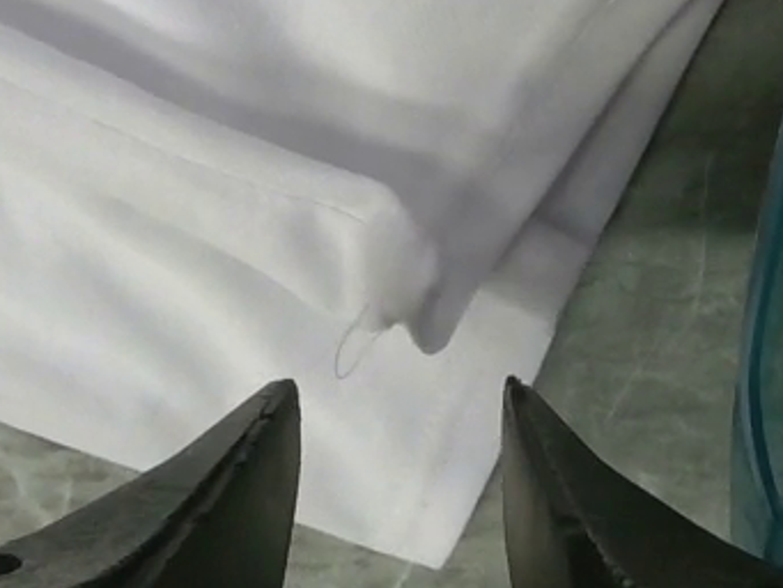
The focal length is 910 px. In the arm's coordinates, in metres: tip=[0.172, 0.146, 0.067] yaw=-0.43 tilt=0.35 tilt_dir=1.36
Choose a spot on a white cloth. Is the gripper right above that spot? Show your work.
White cloth: pixel (122, 81)
Going straight down, the gripper lands at: (428, 247)
Gap right in the image ≈ -0.061 m
Gap up in the image ≈ 0.036 m
Image right, in the arm's axes = (cos(yaw), sin(yaw)) = (cos(-0.43), sin(-0.43)) = (0.909, -0.417)
Image up, in the arm's axes = (-sin(yaw), cos(yaw)) = (0.417, 0.909)
Move = gap right * image right + gap up * image up = -0.061 * (0.909, -0.417) + 0.036 * (0.417, 0.909) = (-0.040, 0.058) m
Target = tip + move = (0.172, 0.146) + (-0.040, 0.058) = (0.132, 0.204) m
Distance to move = sqrt((-0.040)^2 + 0.058^2) = 0.070 m
Lined up (within 0.02 m)? 0.070 >= 0.02, so no
